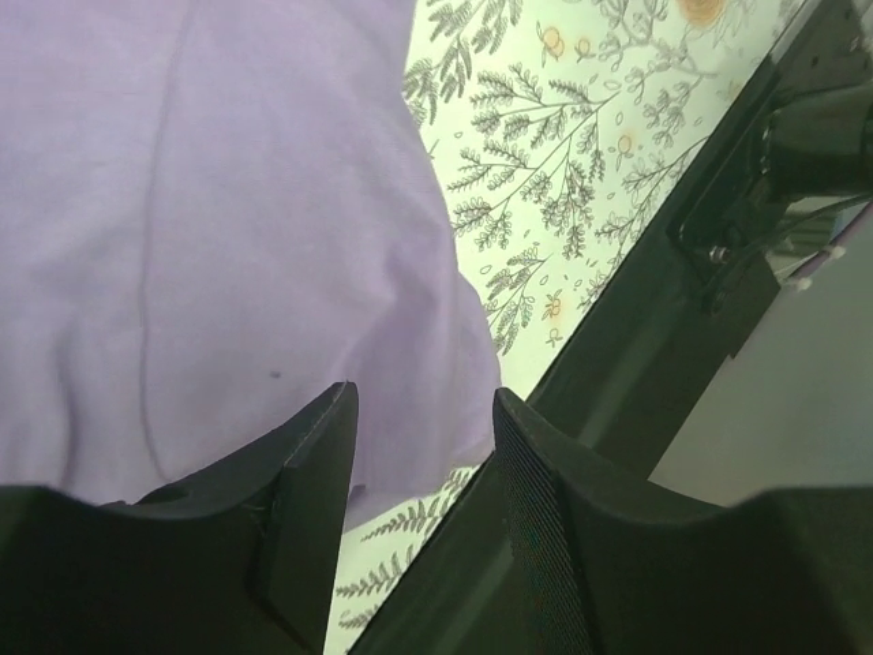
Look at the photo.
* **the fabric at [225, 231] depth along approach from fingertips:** 7 centimeters
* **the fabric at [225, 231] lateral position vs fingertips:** 7 centimeters to the left
